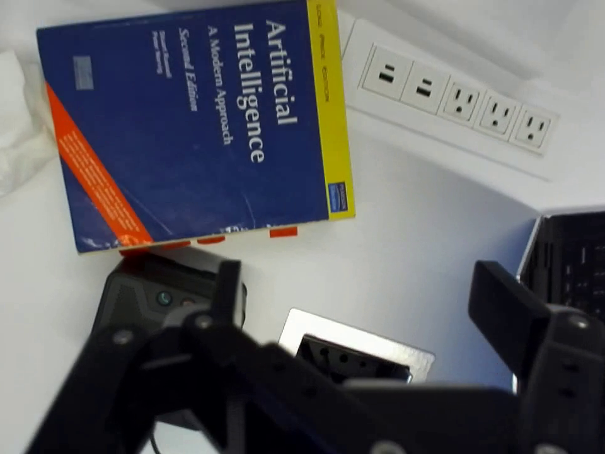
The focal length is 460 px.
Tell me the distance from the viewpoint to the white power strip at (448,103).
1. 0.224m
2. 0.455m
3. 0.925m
2
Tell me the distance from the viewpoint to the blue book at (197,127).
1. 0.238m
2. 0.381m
2
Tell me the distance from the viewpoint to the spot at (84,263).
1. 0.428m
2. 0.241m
1
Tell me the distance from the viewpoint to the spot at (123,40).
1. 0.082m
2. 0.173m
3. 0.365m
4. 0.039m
3
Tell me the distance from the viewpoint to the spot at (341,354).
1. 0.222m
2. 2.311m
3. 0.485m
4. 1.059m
3
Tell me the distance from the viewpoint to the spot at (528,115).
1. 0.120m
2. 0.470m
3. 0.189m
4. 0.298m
2
